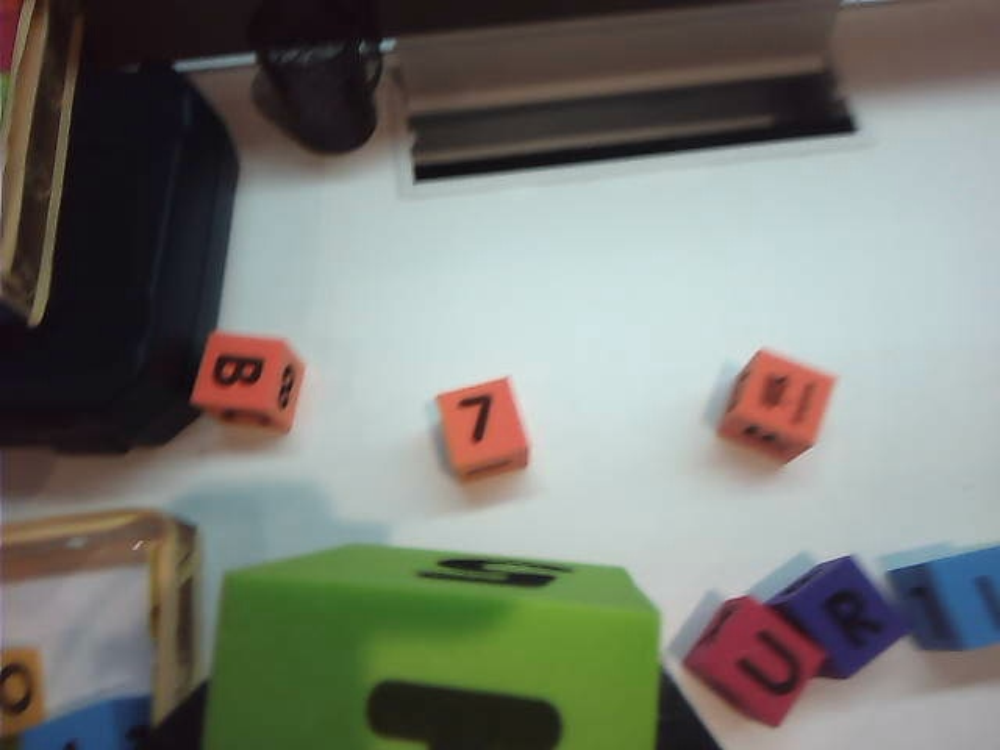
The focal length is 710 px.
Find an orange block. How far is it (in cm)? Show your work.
Pixel: (480, 421)
Opposite edges: (446, 439), (520, 420)
Apparent size = √((520 − 446)² + (439 − 420)²) = 76 px
Physical size ≈ 4.9 cm
Distance = focal length × physical size ÷ apparent size = 710 × 4.9 ÷ 76 = 45.8 cm
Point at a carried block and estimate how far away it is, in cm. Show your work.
Pixel: (386, 649)
Opposite edges: (216, 647), (657, 647)
Apparent size = 657 − 216 = 441 px
Physical size ≈ 4.8 cm
Distance = focal length × physical size ÷ apparent size = 710 × 4.8 ÷ 441 = 7.7 cm
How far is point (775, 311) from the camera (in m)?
0.533
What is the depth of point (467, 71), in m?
0.597
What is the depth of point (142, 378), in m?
0.434
